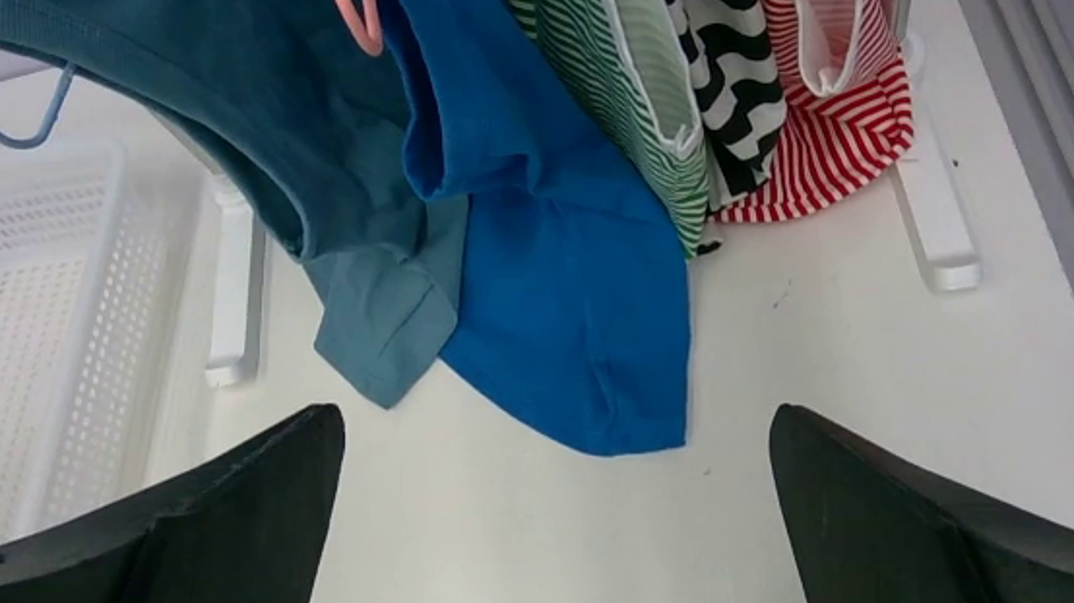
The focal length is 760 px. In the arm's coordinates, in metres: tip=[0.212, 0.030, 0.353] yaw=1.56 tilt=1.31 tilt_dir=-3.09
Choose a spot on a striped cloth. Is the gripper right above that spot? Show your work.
Striped cloth: pixel (840, 140)
Spot straight below the gripper: (701, 589)
Gap right in the picture ≈ 0.118 m
Gap up in the picture ≈ 0.277 m
Picture right, in the arm's axes = (cos(yaw), sin(yaw)) = (cos(1.56), sin(1.56)) = (0.011, 1.000)
Picture up, in the arm's axes = (-sin(yaw), cos(yaw)) = (-1.000, 0.011)
Move = gap right × picture right + gap up × picture up = 0.118 × (0.011, 1.000) + 0.277 × (-1.000, 0.011) = (-0.276, 0.121) m
New position = tip + move = (0.212, 0.030) + (-0.276, 0.121) = (-0.064, 0.151) m
Distance to move = √((-0.276)² + 0.121²) = 0.301 m
Lined up (within 0.02 m)? 0.301 ≥ 0.02, so no
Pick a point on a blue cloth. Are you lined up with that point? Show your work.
Blue cloth: pixel (568, 334)
Spot straight below the gripper: (701, 589)
Gap right in the picture ≈ -0.076 m
Gap up in the picture ≈ 0.169 m
Picture right, in the arm's axes = (cos(yaw), sin(yaw)) = (cos(1.56), sin(1.56)) = (0.011, 1.000)
Picture up, in the arm's axes = (-sin(yaw), cos(yaw)) = (-1.000, 0.011)
Move = gap right × picture right + gap up × picture up = -0.076 × (0.011, 1.000) + 0.169 × (-1.000, 0.011) = (-0.170, -0.074) m
New position = tip + move = (0.212, 0.030) + (-0.170, -0.074) = (0.042, -0.044) m
Distance to move = √((-0.170)² + (-0.074)²) = 0.185 m
Lined up (within 0.02 m)? 0.185 ≥ 0.02, so no
